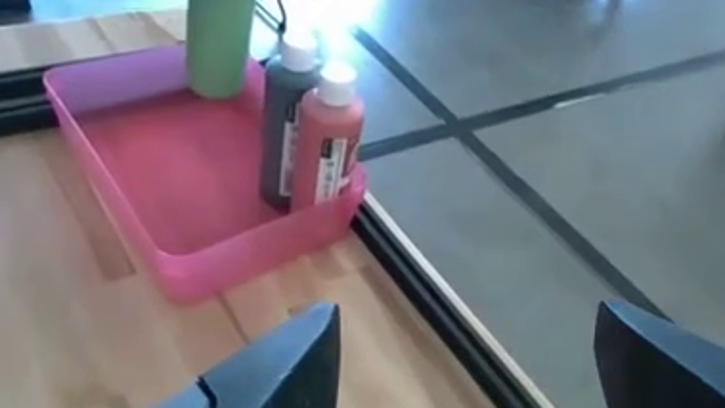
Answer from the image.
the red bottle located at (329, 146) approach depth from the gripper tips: 37.1 centimetres
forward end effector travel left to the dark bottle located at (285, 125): 40.6 centimetres
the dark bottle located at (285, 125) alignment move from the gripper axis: left 12.3 centimetres, then down 4.6 centimetres
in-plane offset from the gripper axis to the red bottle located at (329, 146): left 8.2 centimetres, then down 5.5 centimetres
